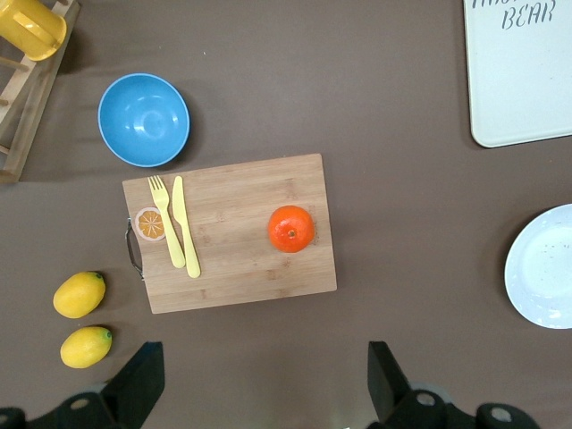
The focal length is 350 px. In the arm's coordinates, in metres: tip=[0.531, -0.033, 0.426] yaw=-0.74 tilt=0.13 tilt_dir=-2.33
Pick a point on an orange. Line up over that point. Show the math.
Orange: pixel (290, 223)
Going straight down, the gripper lands at: (283, 201)
Gap right in the picture ≈ 0.012 m
Gap up in the picture ≈ -0.024 m
Picture right, in the arm's axes = (cos(yaw), sin(yaw)) = (cos(-0.74), sin(-0.74)) = (0.738, -0.674)
Picture up, in the arm's axes = (-sin(yaw), cos(yaw)) = (0.674, 0.738)
Move = gap right · picture right + gap up · picture up = 0.012 · (0.738, -0.674) + (-0.024) · (0.674, 0.738) = (-0.007, -0.026) m
Target = tip + move = (0.531, -0.033) + (-0.007, -0.026) = (0.524, -0.059) m
Distance to move = √((-0.007)² + (-0.026)²) = 0.027 m
Lined up before the move (within 0.02 m)? 0.027 ≥ 0.02, so no
